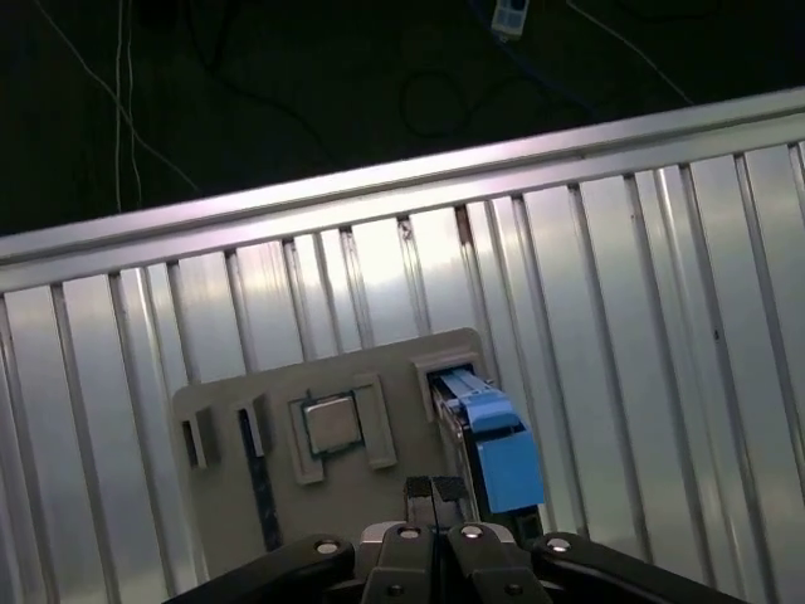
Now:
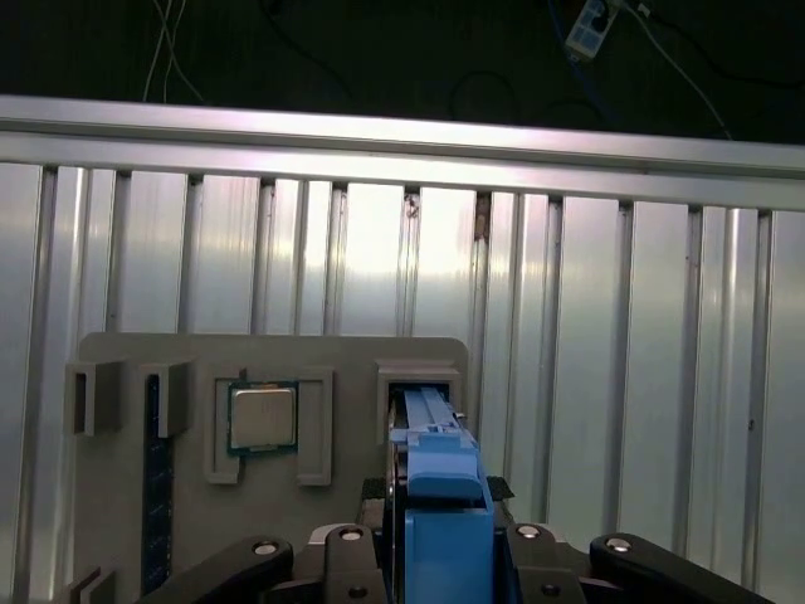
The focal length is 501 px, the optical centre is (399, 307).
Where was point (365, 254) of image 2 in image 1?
[378, 277]
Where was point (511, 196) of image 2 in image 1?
[481, 204]
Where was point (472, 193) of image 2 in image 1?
[450, 208]
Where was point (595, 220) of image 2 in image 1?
[552, 205]
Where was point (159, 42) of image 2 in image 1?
[119, 120]
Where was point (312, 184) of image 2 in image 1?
[323, 234]
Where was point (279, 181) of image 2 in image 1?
[296, 238]
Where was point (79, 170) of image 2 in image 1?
[137, 269]
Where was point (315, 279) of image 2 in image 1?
[344, 307]
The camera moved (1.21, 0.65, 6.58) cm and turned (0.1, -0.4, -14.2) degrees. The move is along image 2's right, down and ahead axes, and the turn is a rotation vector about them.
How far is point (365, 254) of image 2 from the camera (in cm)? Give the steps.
Same point in image 1: (378, 277)
Lens distortion: small
Without the rotation = (378, 277) rotated by (-0.1, 0.4, 14.2) degrees = (389, 274)
Parallax in x = 389 − 365 = 24 px
Pixels from centre = 389 − 399 = -10 px
Depth = (focal length × move right − pixels from centre × move ahead) ÷ parallax = (501 × 1.21 − (-10) × 6.58) ÷ 24 = (606.21 − (-65.8)) ÷ 24 = 672.01 ÷ 24 = 28.0 cm
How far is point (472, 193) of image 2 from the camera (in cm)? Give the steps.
Same point in image 1: (450, 208)
Lens distortion: small
Without the rotation = (450, 208) rotated by (-0.1, 0.4, 14.2) degrees = (476, 225)
Parallax in y = 225 − 193 = 32 px
Pixels from centre = 225 − 307 = -82 px
Depth = (focal length × move down − pixels from centre × move ahead) ÷ parallax = (501 × 0.65 − (-82) × 6.58) ÷ 32 = (325.65 − (-539.56)) ÷ 32 = 865.21 ÷ 32 = 27.0 cm
